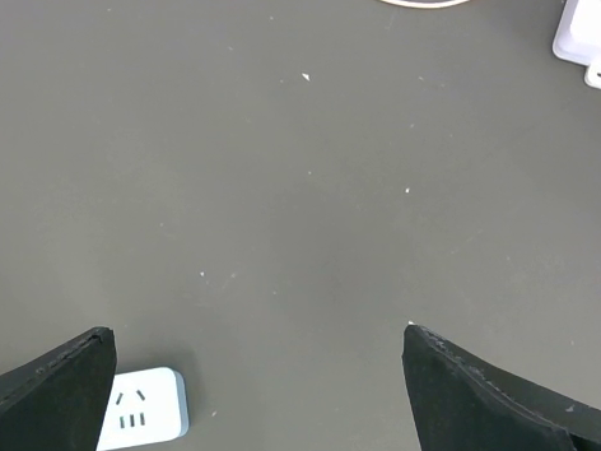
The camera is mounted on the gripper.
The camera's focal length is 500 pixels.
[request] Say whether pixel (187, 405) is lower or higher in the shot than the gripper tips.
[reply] lower
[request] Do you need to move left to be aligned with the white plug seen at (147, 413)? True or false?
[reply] true
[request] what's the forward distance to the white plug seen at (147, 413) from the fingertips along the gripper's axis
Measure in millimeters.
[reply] about 48 millimeters
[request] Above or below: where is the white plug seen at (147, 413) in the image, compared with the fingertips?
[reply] below
